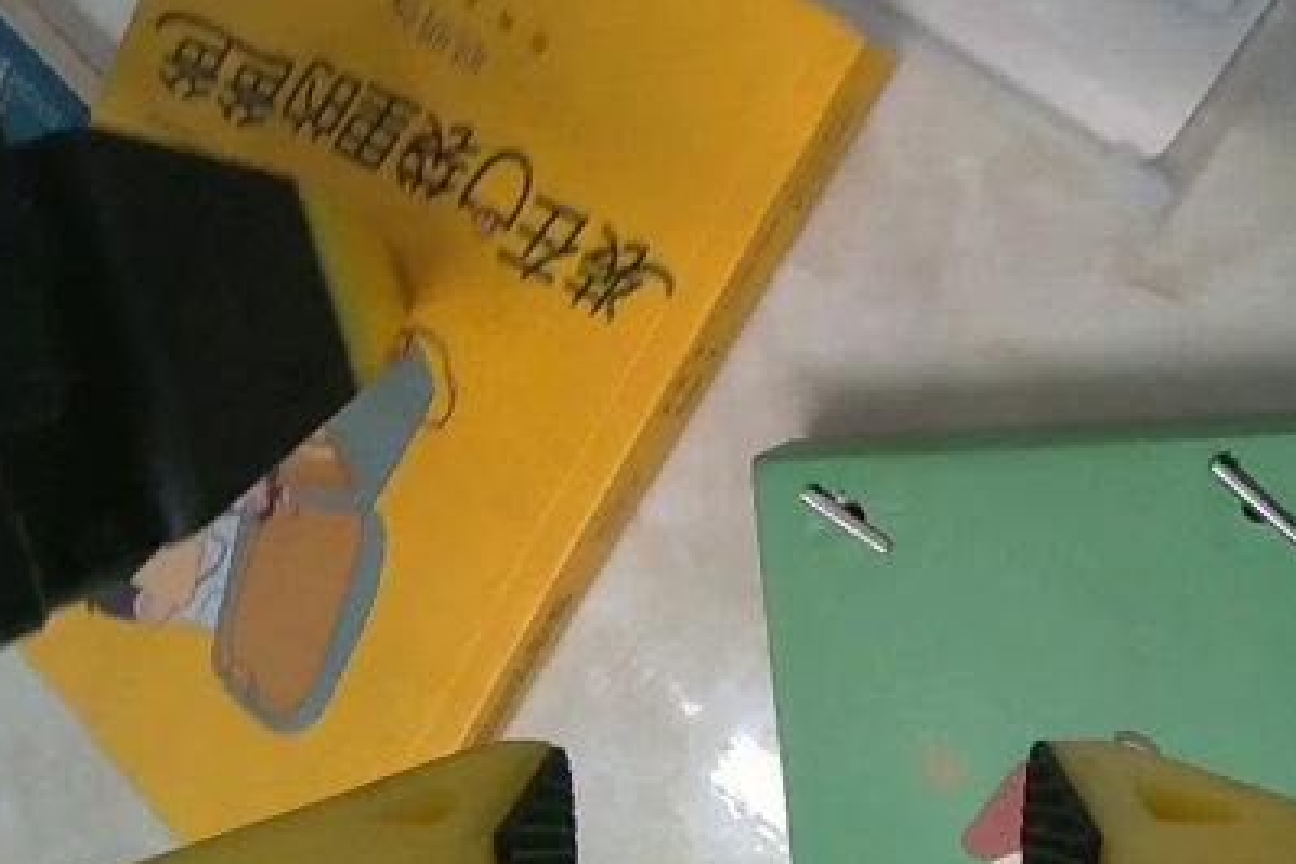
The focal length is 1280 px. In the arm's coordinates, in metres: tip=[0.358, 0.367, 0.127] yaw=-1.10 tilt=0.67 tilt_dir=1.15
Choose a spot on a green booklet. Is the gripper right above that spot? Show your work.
Green booklet: pixel (1086, 635)
Going straight down, the gripper lands at: (1107, 602)
Gap right in the picture: about -0.004 m
Gap up in the picture: about -0.005 m
Picture right, in the arm's axes = (cos(yaw), sin(yaw)) = (cos(-1.10), sin(-1.10)) = (0.454, -0.891)
Picture up, in the arm's axes = (-sin(yaw), cos(yaw)) = (0.891, 0.454)
Move = gap right * picture right + gap up * picture up = -0.004 * (0.454, -0.891) + (-0.005) * (0.891, 0.454) = (-0.006, 0.001) m
Target = tip + move = (0.358, 0.367) + (-0.006, 0.001) = (0.352, 0.368) m
Distance to move = sqrt((-0.006)^2 + 0.001^2) = 0.006 m
Lined up (within 0.02 m)? 0.006 < 0.02, so yes
